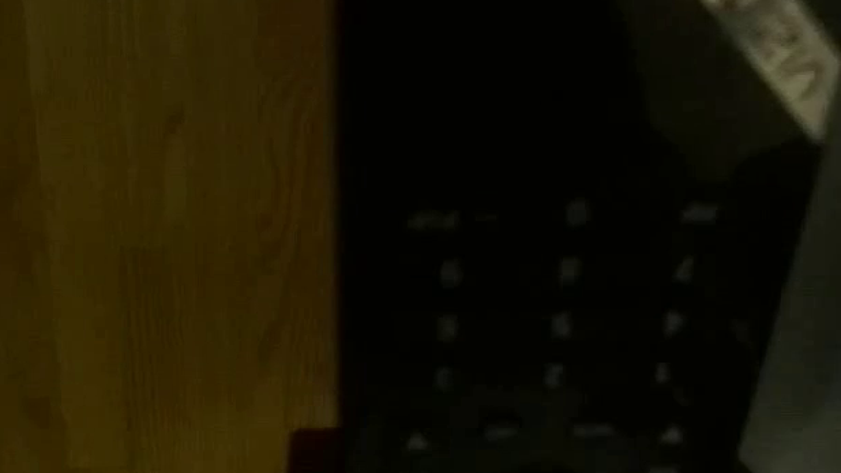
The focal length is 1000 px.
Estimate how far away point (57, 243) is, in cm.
79.8
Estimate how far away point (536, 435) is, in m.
0.144
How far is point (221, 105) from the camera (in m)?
0.751
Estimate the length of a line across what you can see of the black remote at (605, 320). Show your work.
Real size: about 5.8 cm
Edge pixels: (341, 320), (769, 320)
Apparent size = 769 - 341 = 428 px
